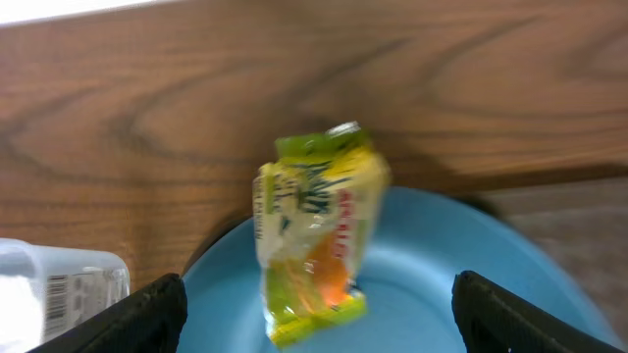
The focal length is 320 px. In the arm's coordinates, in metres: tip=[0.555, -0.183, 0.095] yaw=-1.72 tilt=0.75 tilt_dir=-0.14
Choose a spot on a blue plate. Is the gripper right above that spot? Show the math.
Blue plate: pixel (437, 238)
Spot straight below the gripper: (315, 284)
Error right in the image ≈ 0.062 m
Error up in the image ≈ 0.021 m
Image right, in the arm's axes = (cos(yaw), sin(yaw)) = (cos(-1.72), sin(-1.72)) = (-0.149, -0.989)
Image up, in the arm's axes = (-sin(yaw), cos(yaw)) = (0.989, -0.149)
Move = error right · image right + error up · image up = 0.062 · (-0.149, -0.989) + 0.021 · (0.989, -0.149) = (0.012, -0.064) m
New position = tip + move = (0.555, -0.183) + (0.012, -0.064) = (0.567, -0.247) m
Distance to move = √(0.012² + (-0.064)²) = 0.065 m
Lined up (within 0.02 m)? 0.065 ≥ 0.02, so no
